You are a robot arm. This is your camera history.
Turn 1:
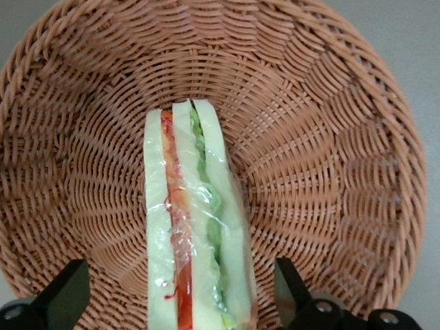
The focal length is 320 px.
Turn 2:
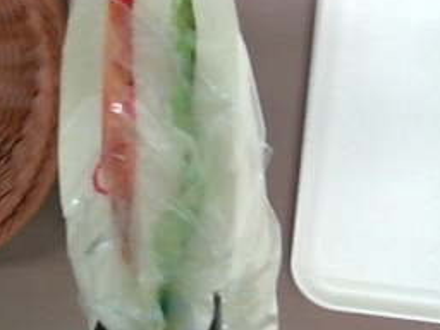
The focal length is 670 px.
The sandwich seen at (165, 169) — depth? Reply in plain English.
Its depth is about 0.137 m.
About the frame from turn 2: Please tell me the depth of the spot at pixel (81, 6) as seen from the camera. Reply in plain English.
Maybe 0.150 m.
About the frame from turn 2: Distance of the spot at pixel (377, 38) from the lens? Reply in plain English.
Depth: 0.392 m.
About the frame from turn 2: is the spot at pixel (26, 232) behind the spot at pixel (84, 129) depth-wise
Yes.
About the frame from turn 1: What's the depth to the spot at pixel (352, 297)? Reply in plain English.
I'd say 0.213 m.
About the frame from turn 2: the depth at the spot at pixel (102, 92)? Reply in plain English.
Approximately 0.141 m.
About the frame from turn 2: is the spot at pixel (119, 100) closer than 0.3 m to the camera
Yes.
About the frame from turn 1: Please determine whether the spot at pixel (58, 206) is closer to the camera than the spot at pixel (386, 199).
No.
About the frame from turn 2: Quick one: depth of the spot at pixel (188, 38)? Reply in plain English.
Roughly 0.147 m from the viewpoint.
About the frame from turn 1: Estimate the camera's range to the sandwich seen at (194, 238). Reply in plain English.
0.154 m or so.
